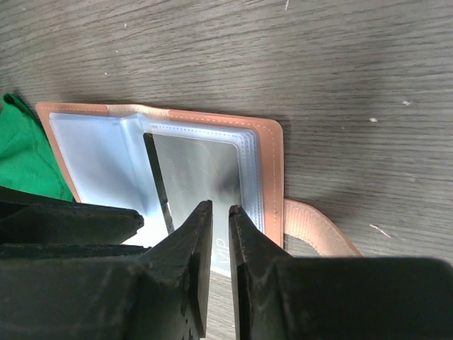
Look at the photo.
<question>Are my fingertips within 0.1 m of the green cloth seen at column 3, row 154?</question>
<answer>No.</answer>
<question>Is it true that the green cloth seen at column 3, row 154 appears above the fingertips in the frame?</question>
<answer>Yes.</answer>
